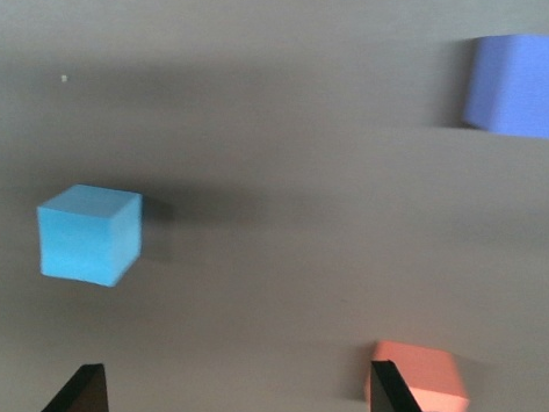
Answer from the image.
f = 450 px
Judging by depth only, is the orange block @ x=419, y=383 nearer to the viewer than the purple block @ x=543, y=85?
No.
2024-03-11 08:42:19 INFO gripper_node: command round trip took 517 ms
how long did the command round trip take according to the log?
the command round trip took 517 ms.
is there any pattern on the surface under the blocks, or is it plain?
it's a plain grey surface with soft shadows across it.
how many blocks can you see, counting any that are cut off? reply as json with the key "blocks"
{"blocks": 3}
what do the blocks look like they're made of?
maybe foam or something similar
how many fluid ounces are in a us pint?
there are 16 us fluid ounces in a us pint.
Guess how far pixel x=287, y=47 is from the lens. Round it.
It's about 34 centimeters away.
